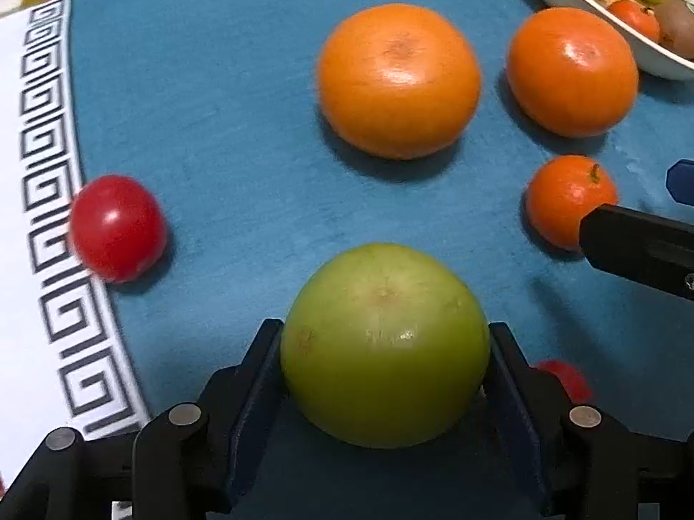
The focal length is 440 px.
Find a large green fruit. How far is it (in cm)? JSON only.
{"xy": [383, 337], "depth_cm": 8.9}
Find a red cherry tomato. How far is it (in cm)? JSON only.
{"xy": [120, 233], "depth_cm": 10.7}
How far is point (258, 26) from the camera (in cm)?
18.8
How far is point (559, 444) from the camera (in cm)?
7.0
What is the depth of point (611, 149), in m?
0.202
